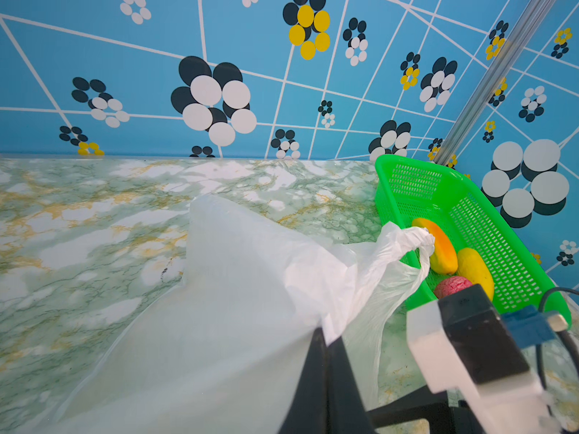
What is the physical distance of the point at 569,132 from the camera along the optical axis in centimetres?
47.3

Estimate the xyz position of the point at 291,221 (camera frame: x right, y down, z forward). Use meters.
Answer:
(0.009, 0.007, 0.477)

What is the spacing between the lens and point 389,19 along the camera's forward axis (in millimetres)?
468

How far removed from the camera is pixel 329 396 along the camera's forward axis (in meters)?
0.068

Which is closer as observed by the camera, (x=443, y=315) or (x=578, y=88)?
(x=443, y=315)

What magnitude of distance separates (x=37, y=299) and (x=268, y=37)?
490 millimetres

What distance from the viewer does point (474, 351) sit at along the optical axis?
0.107 meters

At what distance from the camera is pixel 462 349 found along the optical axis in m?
0.110

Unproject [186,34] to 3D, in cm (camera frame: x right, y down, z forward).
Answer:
(-17.2, -29.2, 42.8)

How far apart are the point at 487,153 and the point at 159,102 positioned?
860 mm

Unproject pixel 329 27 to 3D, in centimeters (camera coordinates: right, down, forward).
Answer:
(8.1, -35.5, 45.9)

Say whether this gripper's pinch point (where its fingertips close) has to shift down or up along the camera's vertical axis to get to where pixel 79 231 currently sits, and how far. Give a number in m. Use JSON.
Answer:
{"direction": "up", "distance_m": 0.028}

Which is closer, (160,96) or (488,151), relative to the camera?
(160,96)

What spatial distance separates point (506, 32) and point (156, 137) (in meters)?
0.882

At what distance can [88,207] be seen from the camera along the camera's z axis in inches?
16.83

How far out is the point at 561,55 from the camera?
1.534ft

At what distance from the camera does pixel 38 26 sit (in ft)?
1.289

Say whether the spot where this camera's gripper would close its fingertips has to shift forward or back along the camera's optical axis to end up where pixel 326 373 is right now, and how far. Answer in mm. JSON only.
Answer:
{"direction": "back", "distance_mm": 21}

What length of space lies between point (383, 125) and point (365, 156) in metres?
0.097

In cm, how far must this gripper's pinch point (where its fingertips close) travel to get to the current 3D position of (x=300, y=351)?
2.9

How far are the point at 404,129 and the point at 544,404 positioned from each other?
70.2cm

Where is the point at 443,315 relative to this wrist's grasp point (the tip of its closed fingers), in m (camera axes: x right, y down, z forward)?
(0.068, 0.004, 0.024)

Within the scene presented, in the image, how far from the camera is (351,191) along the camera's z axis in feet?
1.881

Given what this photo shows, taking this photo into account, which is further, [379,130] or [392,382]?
[379,130]

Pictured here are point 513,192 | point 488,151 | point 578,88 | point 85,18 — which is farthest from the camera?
point 488,151

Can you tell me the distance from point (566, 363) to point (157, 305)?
649 mm

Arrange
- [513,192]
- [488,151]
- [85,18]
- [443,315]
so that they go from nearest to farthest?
[443,315] < [85,18] < [513,192] < [488,151]
